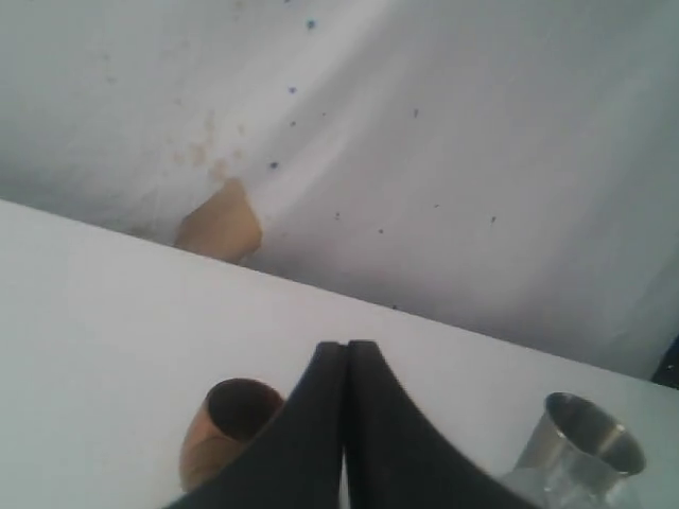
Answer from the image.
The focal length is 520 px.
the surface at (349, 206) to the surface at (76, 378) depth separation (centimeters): 29.0
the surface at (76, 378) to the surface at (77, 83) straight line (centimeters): 38.9
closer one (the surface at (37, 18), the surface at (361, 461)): surface at (361, 461)
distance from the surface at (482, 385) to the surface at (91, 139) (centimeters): 60.3
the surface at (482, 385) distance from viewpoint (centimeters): 68.0
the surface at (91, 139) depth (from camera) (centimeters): 69.4
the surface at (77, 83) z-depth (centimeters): 66.4
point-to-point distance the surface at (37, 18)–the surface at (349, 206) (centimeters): 45.0
